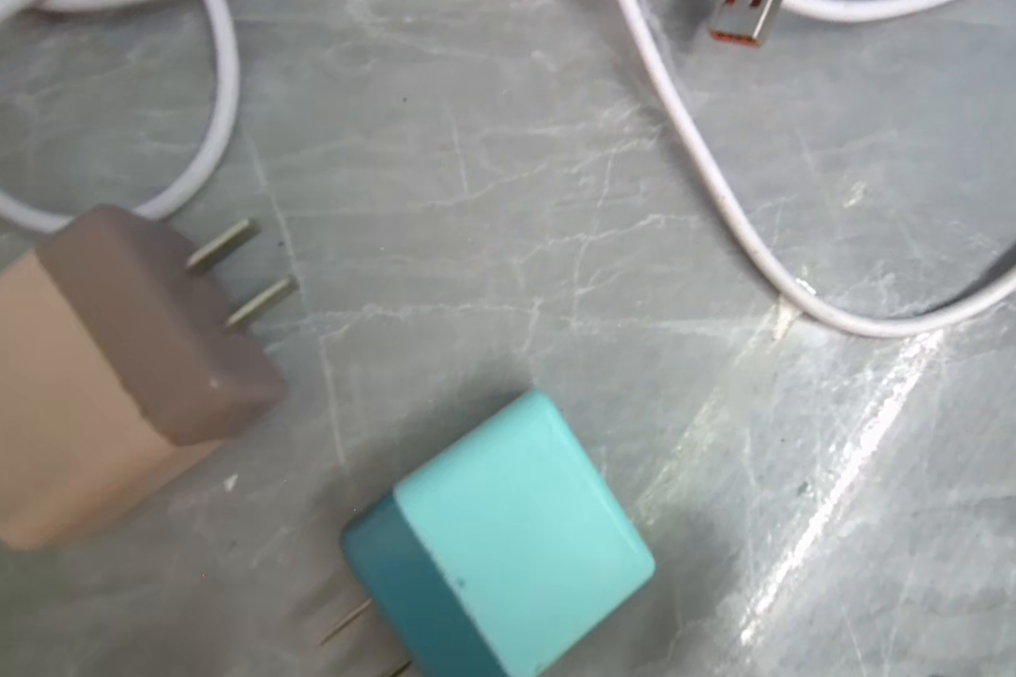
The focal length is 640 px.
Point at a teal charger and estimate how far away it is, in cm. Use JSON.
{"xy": [509, 544], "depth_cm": 11.7}
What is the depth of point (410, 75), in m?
0.144
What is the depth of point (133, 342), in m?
0.110
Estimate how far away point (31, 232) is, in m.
0.136
